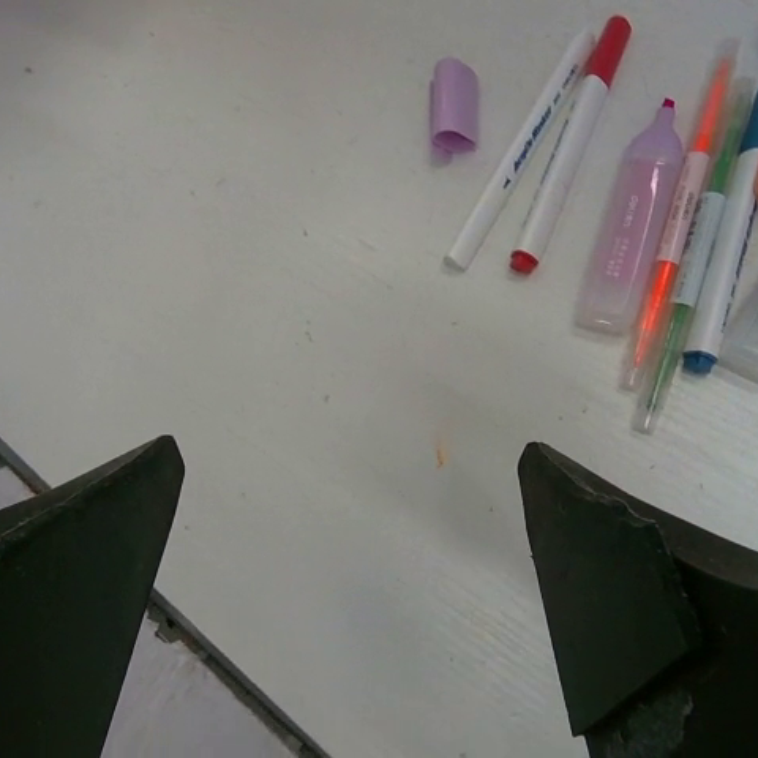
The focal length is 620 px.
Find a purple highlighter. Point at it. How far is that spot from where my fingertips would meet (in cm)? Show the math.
Where the fingertips would meet: pixel (348, 457), depth ~ 14.9 cm
Purple highlighter: pixel (652, 157), depth ~ 25.9 cm
Ahead = object depth - fingertip depth = 25.9 - 14.9 = 11.0 cm
Right of the fingertips ~ 12.4 cm
Down from the fingertips ~ -11.4 cm
Straight-line distance = sqrt(ahead**2 + right**2 + down**2) = sqrt(11.0**2 + 12.4**2 + (-11.4)**2) = 20.1 cm
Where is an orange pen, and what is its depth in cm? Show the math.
Location: (656, 308)
Opposite edges: (632, 389), (732, 40)
Size in the image = sqrt((732 - 632)**2 + (389 - 40)**2) = 363 px
Real size ~ 15.8 cm
Depth = focal length * real size / size in the image = 620 * 15.8 / 363 = 27.0 cm
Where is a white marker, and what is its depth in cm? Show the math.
Location: (509, 172)
Opposite edges: (454, 266), (588, 34)
Size in the image = sqrt((588 - 454)**2 + (266 - 34)**2) = 268 px
Real size ~ 12.3 cm
Depth = focal length * real size / size in the image = 620 * 12.3 / 268 = 28.5 cm
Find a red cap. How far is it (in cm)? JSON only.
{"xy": [611, 46], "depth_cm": 27.5}
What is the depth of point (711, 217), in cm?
24.9
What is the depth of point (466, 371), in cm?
28.3
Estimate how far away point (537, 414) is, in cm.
26.9
